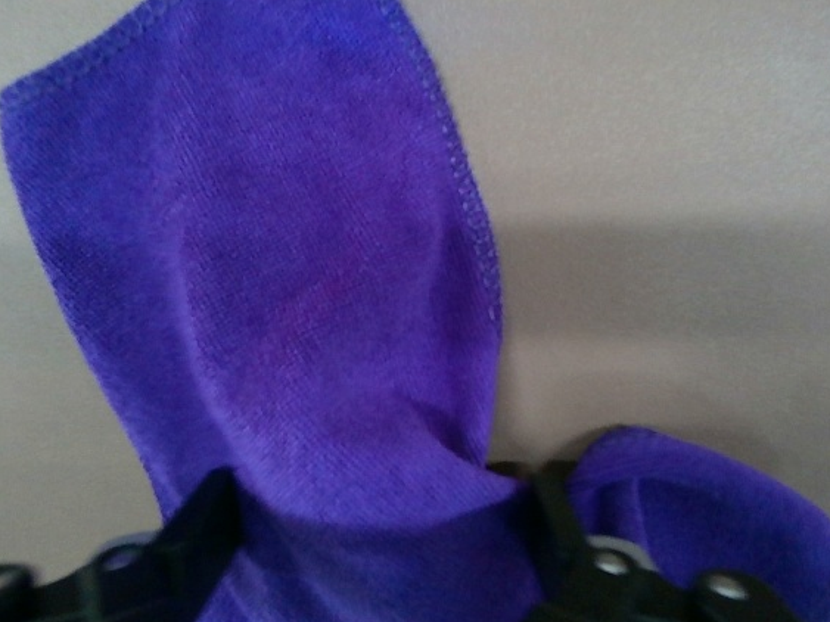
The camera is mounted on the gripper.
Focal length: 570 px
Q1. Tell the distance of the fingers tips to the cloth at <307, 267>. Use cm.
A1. 7

